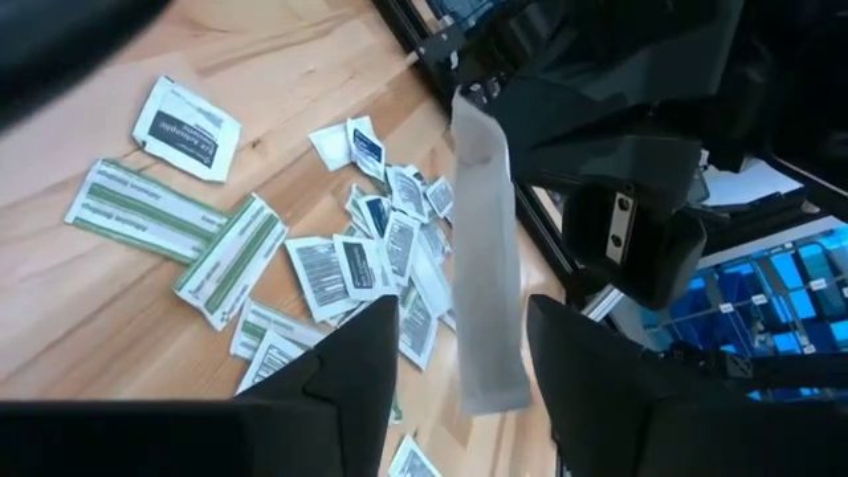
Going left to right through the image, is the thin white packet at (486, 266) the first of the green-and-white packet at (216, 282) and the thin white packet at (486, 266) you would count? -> no
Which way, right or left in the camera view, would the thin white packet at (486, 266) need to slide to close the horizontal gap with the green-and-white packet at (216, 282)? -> left
